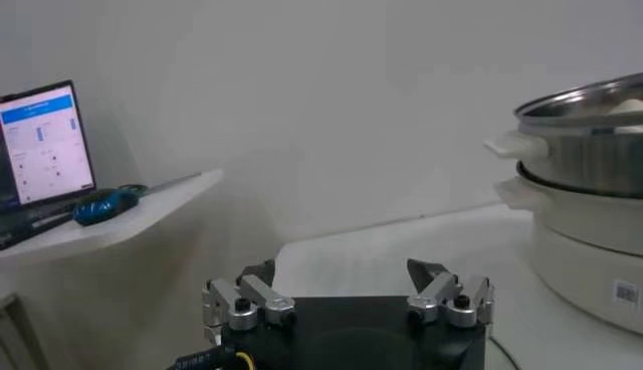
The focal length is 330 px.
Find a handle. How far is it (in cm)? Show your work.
Location: (516, 146)
Opposite edges: (485, 142), (547, 148)
Apparent size = sqrt((547 - 485)^2 + (148 - 142)^2) = 62 px
True size: about 7.0 cm
Distance = focal length * true size / apparent size = 330 * 7.0 / 62 = 37.3 cm
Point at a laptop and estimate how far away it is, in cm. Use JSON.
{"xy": [47, 179], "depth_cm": 66.1}
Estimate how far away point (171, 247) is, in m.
0.82
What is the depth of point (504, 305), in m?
0.40
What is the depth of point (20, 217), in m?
0.59
